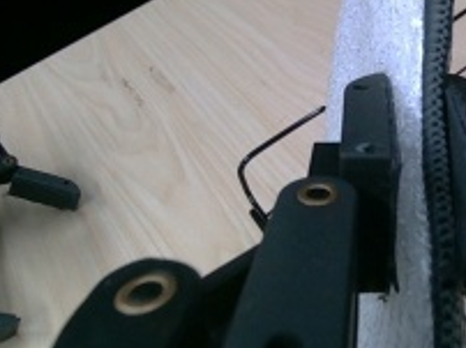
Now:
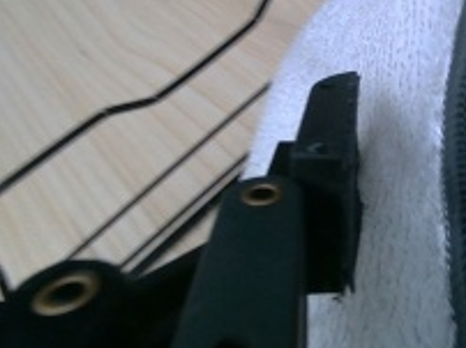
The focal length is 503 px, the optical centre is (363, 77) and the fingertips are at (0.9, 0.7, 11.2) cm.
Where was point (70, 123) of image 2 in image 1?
[261, 127]
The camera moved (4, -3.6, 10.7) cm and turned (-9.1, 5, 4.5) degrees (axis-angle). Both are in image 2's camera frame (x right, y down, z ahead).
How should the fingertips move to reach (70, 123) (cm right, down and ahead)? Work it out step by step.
Same point in image 1: (261, 127)
Lens distortion: small
Corrected for the turn = (261, 127) rotated by (9.1, -5, -4.5) degrees = (216, 57)
Shift in x = 216 - 70 = 146 px
Pixels from centre = 216 - 363 = -147 px
Depth = (focal length * move right - pixels from centre * move ahead) / shift = (503 * 4 - (-147) * 10.7) / 146 = (2012 - (-1572.9)) / 146 = 3584.9 / 146 = 24.6 cm
Right of the camera = (x - centre x) * depth / focal length = (70 - 363) * 24.6 / 503 = -14.3 cm
Down from the camera = (y - centre y) * depth / focal length = (123 - 77) * 24.6 / 503 = 2.2 cm
From the fingertips = (right, down, depth) - fingertips = (-14.3, 2.2, 24.6) - (0.9, 0.7, 11.2) = (-15.2, 1.5, 13.4) cm
Would the fingertips close on that exact spot? no
